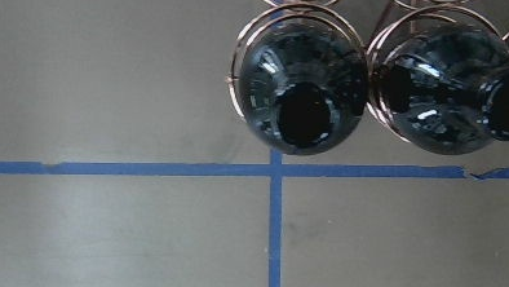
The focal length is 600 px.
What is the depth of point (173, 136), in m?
0.49
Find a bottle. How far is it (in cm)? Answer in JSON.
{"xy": [450, 91], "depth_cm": 29.8}
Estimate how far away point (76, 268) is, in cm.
50.5
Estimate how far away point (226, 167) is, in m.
0.49
